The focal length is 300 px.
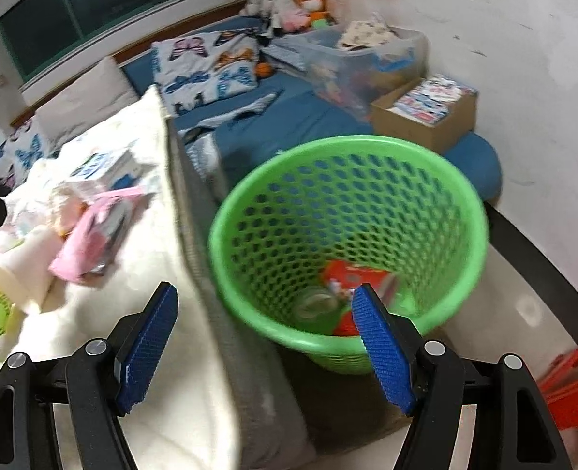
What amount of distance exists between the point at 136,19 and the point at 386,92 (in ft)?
6.632

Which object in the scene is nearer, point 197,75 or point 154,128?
point 154,128

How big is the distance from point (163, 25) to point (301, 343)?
94.94 inches

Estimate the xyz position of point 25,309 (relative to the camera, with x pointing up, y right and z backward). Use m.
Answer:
(-0.090, -0.281, -0.222)

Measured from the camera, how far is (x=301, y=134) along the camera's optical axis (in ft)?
2.958

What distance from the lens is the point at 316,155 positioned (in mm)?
368

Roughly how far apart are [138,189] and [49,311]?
171 mm

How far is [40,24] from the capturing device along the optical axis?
129.8 centimetres

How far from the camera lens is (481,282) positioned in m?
0.802

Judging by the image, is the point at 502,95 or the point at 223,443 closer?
the point at 223,443

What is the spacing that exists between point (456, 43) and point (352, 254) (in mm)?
694

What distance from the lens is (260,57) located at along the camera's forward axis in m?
1.430

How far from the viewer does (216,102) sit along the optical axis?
1316mm

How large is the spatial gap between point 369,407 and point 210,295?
29.6 cm

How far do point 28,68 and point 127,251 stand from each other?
2.722 metres

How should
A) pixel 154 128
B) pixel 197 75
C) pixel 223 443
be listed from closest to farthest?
1. pixel 223 443
2. pixel 154 128
3. pixel 197 75

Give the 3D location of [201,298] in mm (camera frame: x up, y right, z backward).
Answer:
(-49, -65, -214)

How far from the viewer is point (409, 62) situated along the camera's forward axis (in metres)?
0.740

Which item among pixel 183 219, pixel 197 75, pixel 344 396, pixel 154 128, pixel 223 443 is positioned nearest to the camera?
pixel 223 443

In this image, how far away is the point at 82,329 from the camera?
20.7cm

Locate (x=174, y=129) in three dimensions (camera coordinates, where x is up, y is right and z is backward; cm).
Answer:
(18.4, -20.1, -47.6)

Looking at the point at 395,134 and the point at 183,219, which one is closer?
the point at 183,219

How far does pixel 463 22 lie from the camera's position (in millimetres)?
552
